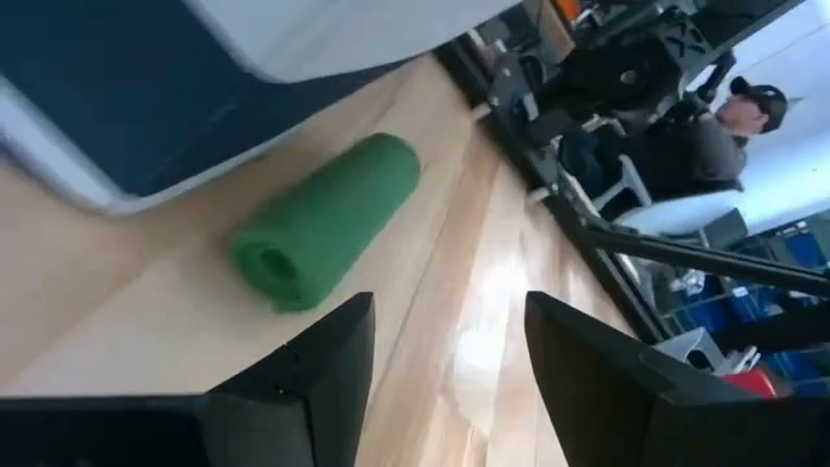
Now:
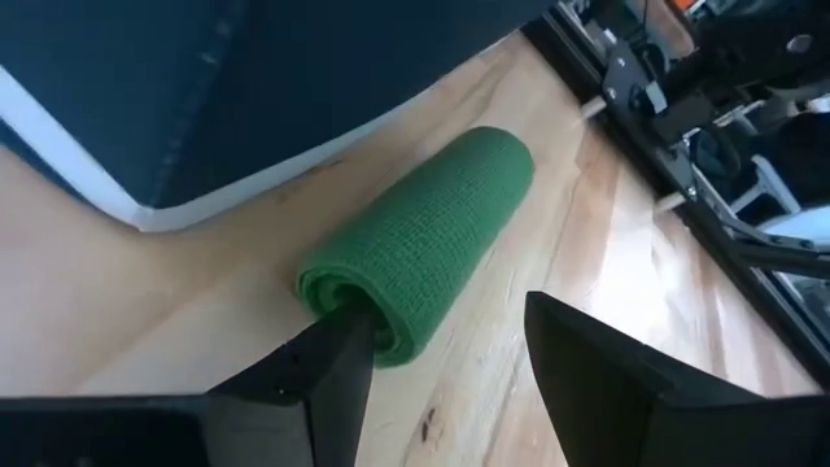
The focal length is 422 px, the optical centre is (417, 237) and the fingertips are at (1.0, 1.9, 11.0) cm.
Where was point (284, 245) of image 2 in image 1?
[219, 220]
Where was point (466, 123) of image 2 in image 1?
[368, 127]
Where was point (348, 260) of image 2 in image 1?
[271, 232]
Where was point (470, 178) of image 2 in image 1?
[367, 175]
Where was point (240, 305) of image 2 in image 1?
[186, 267]
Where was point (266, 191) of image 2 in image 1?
[208, 181]
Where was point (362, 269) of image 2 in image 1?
[282, 240]
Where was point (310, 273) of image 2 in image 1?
[240, 241]
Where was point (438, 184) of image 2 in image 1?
[343, 179]
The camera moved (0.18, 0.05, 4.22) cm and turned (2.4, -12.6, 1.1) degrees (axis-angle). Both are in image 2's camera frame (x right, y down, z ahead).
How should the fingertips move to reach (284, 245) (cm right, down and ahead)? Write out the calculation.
Same point in image 1: (219, 220)
Lens distortion: small
With the camera's turn undone = (219, 220) rotated by (-2.4, 12.6, -1.1) degrees = (323, 241)
Disparity in x = 323 - 284 = 39 px
Pixels from centre = 323 - 417 = -94 px
Depth = (focal length × move right - pixels from centre × move ahead) / disparity = (422 × 0.18 - (-94) × 4.22) / 39 = (75.96 - (-396.68)) / 39 = 472.64 / 39 = 12.1 cm
Right of the camera = (x - centre x) × depth / focal length = (284 - 417) × 12.1 / 422 = -3.8 cm
Down from the camera = (y - centre y) × depth / focal length = (245 - 237) × 12.1 / 422 = 0.2 cm
From the fingertips = (right, down, depth) - fingertips = (-3.8, 0.2, 12.1) - (1.0, 1.9, 11.0) = (-4.8, -1.7, 1.1) cm
If I closed now, would that point be between the fingertips? no
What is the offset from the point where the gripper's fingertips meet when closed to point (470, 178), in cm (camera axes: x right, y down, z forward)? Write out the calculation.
Same point in image 1: (367, 175)
Lens distortion: small
With the camera's turn undone = (367, 175) rotated by (-2.4, 12.6, -1.1) degrees = (459, 193)
Disparity in y = 193 - 178 = 15 px
Pixels from centre = 193 - 237 = -44 px
Depth = (focal length × move down - pixels from centre × move ahead) / disparity = (422 × 0.05 - (-44) × 4.22) / 15 = (21.1 - (-185.68)) / 15 = 206.78 / 15 = 13.8 cm
Right of the camera = (x - centre x) × depth / focal length = (470 - 417) × 13.8 / 422 = 1.7 cm
Down from the camera = (y - centre y) × depth / focal length = (178 - 237) × 13.8 / 422 = -1.9 cm
From the fingertips = (right, down, depth) - fingertips = (1.7, -1.9, 13.8) - (1.0, 1.9, 11.0) = (0.7, -3.8, 2.8) cm
If I closed now, would that point be between the fingertips? no
